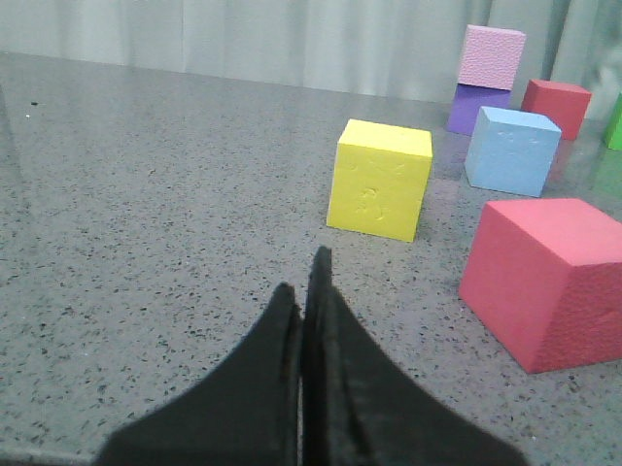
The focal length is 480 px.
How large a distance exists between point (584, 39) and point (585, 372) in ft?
2.045

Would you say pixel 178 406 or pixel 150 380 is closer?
pixel 178 406

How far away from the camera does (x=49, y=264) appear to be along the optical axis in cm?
25.6

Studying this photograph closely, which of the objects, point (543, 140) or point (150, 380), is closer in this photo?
point (150, 380)

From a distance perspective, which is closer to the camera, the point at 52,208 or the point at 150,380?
the point at 150,380

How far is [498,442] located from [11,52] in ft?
2.824

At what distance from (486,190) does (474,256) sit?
18.5cm

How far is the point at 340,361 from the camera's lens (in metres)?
0.082

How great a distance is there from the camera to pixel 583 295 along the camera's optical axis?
20.6 cm

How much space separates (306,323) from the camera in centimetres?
12.2

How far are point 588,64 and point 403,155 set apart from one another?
0.588 m

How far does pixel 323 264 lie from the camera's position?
12.9 cm

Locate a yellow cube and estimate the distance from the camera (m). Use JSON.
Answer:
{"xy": [379, 178], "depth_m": 0.306}

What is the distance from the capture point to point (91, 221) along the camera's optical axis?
11.82 inches

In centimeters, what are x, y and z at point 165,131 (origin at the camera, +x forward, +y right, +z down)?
(47.5, -14.5, -7.9)

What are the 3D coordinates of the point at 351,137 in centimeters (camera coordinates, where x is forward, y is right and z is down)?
(31.2, 2.6, -4.9)

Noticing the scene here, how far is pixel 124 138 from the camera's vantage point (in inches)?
17.52

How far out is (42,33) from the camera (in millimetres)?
718
